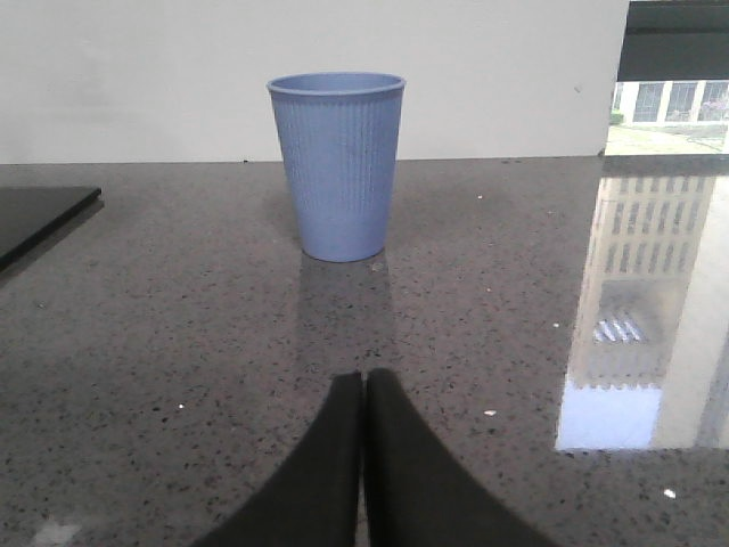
Is the spot at pixel column 289, row 250 more in the foreground than the pale blue ribbed cup seen at column 337, row 166? (yes/no)
No
Depth estimate for the spot at pixel column 121, row 260, please. Use cm.
Around 36.5 centimetres.
What's the depth of the spot at pixel column 158, row 457 in this frame (cm)?
Maybe 20.9 centimetres.
Let me know the depth of the spot at pixel column 442, row 509. Use cm.
6.7 centimetres, roughly.
The spot at pixel column 169, row 62: less than 20 centimetres from camera? (yes/no)
No
Does the spot at pixel column 268, row 438 or the spot at pixel column 99, row 218 sit farther from the camera?
The spot at pixel column 99, row 218 is farther.
dist the pale blue ribbed cup seen at column 337, row 166 to the spot at pixel column 121, row 260 (cm)?
Somewhere around 16.2 centimetres.
